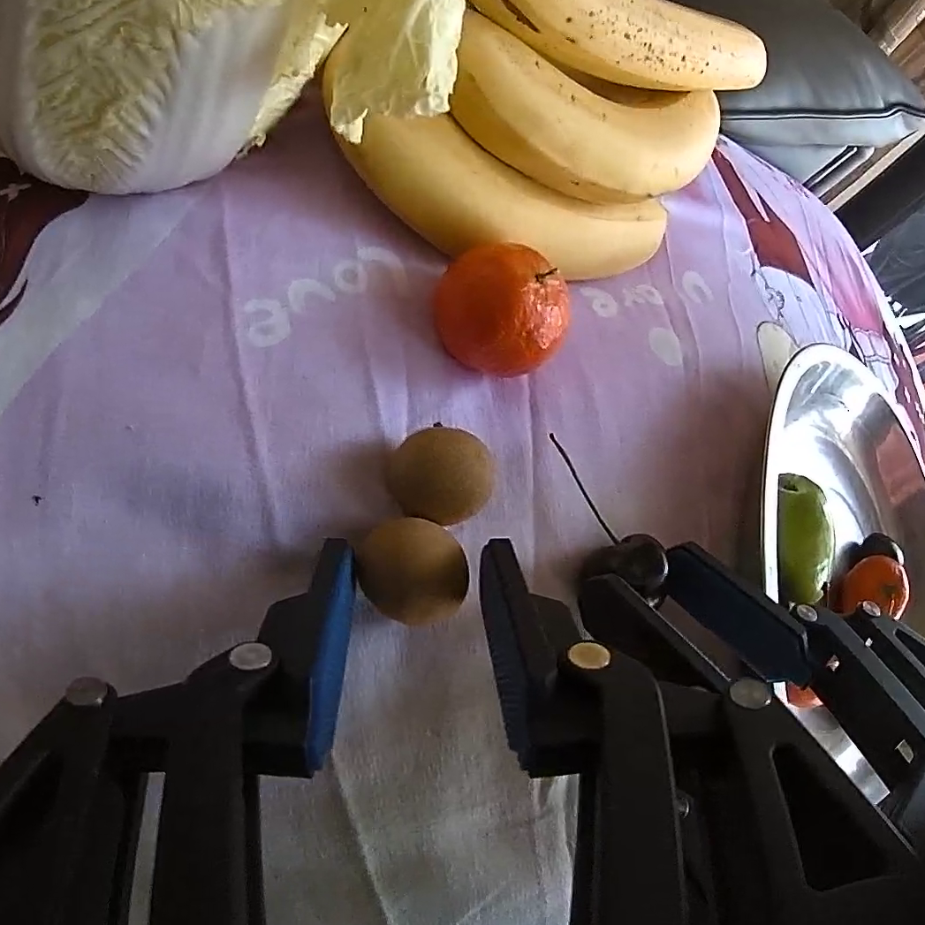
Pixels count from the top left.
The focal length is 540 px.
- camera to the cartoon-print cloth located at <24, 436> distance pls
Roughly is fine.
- 0.11 m
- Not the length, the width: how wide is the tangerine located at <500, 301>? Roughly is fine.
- 0.04 m
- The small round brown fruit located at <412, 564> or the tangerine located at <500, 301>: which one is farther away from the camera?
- the tangerine
